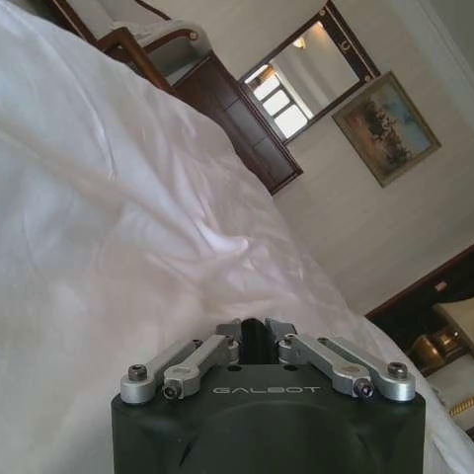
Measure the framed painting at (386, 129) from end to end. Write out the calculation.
Real span: about 80.6 cm
Edge pixels: (360, 92), (412, 166)
Apparent span = sqrt((412 - 360)^2 + (166 - 92)^2) = 90 px
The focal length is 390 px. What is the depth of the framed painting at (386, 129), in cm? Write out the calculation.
Depth = focal length * real span / apparent span = 390 * 80.6 / 90 = 349.3 cm
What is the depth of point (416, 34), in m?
3.25
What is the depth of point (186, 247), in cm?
33.0
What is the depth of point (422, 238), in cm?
366.0
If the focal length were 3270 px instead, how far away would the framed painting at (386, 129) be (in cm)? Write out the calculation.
Depth = focal length * real span / apparent span = 3270 * 80.6 / 90 = 2928.5 cm
